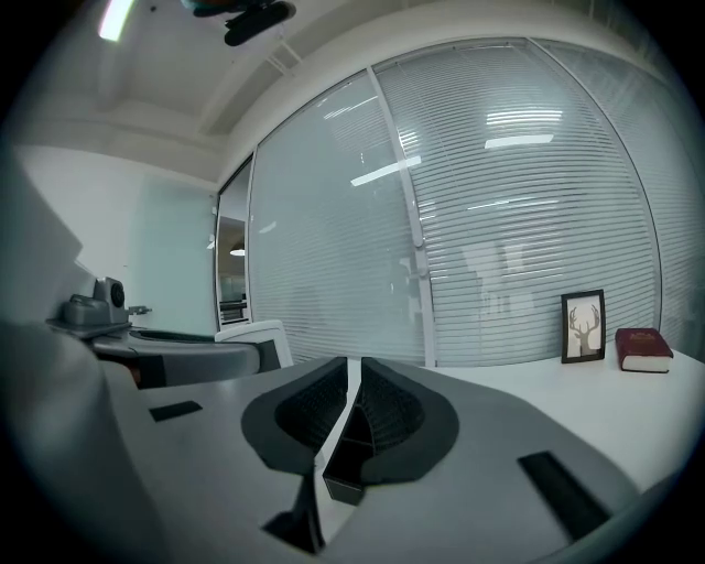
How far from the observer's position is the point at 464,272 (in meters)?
0.477

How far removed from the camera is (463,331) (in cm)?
47.5

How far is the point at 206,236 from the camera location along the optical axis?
1557 millimetres

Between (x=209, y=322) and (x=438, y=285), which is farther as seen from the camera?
(x=209, y=322)

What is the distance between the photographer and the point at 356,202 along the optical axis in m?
0.663

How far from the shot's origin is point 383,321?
0.608m

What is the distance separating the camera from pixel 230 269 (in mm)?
1741

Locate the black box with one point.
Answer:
[343,456]

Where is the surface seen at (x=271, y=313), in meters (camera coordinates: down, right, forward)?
(0.214, -0.504, 0.952)

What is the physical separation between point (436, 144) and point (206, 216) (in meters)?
2.355

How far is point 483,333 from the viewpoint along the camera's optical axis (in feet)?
1.451

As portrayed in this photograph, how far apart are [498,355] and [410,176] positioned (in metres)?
0.694

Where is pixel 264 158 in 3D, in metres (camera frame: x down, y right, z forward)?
(-0.962, -0.707, 1.065)

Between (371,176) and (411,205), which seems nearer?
(411,205)

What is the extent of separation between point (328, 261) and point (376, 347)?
1.357ft

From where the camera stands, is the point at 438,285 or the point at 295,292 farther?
the point at 295,292

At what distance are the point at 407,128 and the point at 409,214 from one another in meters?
0.415

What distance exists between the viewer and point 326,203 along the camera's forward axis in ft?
2.428
